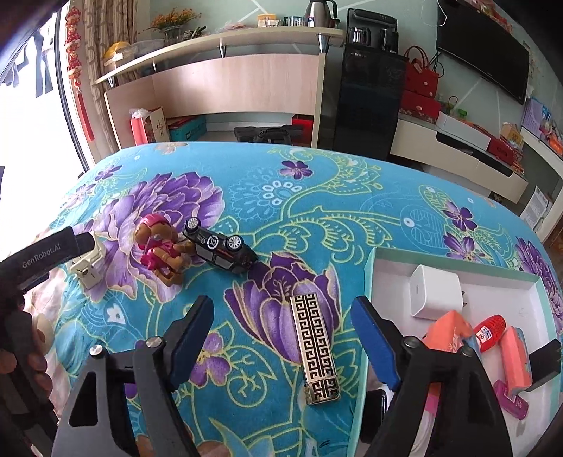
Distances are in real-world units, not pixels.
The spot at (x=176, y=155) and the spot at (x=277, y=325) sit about 12.9 inches from each other.
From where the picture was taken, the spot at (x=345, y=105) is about 36.2 inches away.
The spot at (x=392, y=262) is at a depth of 6.5 inches.
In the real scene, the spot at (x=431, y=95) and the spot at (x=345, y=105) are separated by 24.7 inches, point to point.
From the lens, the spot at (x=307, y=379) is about 4.4 inches away.
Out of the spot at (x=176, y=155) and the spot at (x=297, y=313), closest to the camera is the spot at (x=297, y=313).
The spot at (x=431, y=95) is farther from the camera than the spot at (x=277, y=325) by 27.3 inches.
